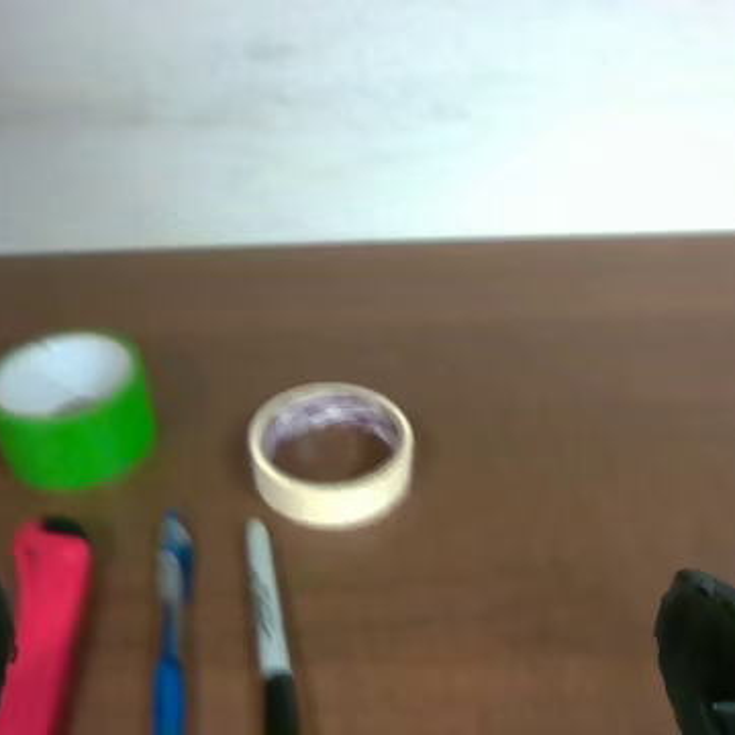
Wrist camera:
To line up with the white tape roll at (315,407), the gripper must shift left.
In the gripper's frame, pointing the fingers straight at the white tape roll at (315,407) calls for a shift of 1.6 centimetres to the left and 12.5 centimetres down.
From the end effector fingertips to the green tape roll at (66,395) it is 35.2 centimetres.
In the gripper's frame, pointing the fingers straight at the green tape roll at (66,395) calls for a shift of 16.8 centimetres to the left and 12.0 centimetres down.
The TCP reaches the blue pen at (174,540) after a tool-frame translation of 8.4 centimetres to the left, 15.2 centimetres down and 19.1 centimetres forward.
